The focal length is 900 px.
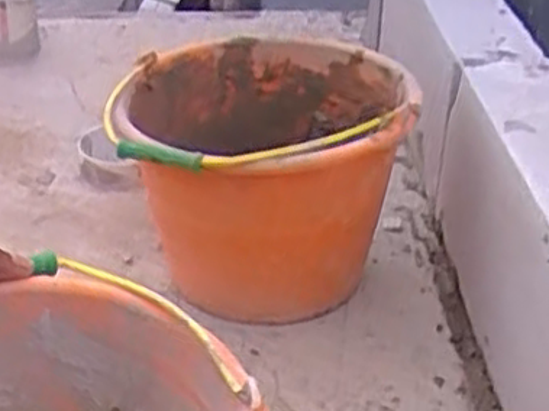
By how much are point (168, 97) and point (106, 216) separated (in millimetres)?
181

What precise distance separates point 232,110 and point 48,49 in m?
0.689

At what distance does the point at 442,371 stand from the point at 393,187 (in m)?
0.418

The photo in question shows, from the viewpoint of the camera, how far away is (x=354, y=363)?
90.3cm

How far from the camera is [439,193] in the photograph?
1151 mm

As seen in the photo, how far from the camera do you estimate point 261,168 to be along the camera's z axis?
31.25 inches

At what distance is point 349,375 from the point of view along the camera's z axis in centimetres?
88.6

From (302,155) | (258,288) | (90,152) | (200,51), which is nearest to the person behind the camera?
(302,155)

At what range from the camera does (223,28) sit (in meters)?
1.784

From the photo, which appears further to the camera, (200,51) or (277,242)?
(200,51)

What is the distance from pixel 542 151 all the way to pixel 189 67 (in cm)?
40.4

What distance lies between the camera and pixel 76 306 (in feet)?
2.003

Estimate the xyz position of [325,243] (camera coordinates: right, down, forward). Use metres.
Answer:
(0.048, 0.036, 0.866)

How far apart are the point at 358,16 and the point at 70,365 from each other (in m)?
1.497

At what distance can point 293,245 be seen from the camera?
0.843m

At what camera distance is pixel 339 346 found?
93.2 cm

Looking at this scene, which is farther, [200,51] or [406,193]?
[406,193]

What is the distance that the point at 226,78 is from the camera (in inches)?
43.11

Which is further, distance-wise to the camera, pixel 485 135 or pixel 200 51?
pixel 200 51

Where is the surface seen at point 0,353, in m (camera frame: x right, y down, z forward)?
(-0.192, 0.104, 0.620)

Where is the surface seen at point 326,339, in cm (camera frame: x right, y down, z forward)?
(5.3, 13.8, 94.1)

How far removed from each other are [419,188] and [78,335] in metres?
0.691

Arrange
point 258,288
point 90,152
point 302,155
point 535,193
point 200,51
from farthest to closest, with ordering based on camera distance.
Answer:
1. point 90,152
2. point 200,51
3. point 258,288
4. point 302,155
5. point 535,193
